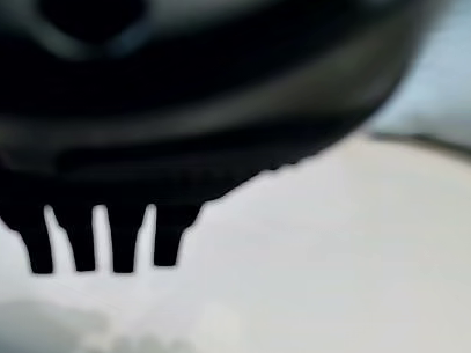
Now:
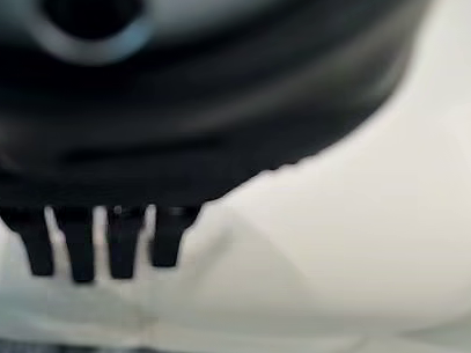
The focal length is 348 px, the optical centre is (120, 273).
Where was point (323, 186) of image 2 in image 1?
[239, 336]
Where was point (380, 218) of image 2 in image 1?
out of view
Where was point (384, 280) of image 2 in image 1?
out of view
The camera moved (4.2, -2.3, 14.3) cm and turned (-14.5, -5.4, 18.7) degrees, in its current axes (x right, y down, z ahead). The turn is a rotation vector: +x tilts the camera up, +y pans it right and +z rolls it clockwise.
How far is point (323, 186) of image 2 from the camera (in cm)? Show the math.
In image 1: (239, 336)
Lens distortion: small
Corrected for the turn = (239, 336) rotated by (14.5, 5.4, -18.7) degrees = (277, 201)
Disparity in x = 277 − 323 = -46 px
Pixels from centre = 277 − 120 = 157 px
Depth = (focal length × move right − pixels from centre × move ahead) / disparity = (348 × 4.2 − 157 × 14.3) / (-46) = (1461.6 − 2245.1) / (-46) = -783.5 / (-46) = 17.0 cm
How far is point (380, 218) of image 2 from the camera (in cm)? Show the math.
In image 1: out of view, so can't triangulate
Estimated depth ≈ 17.2 cm
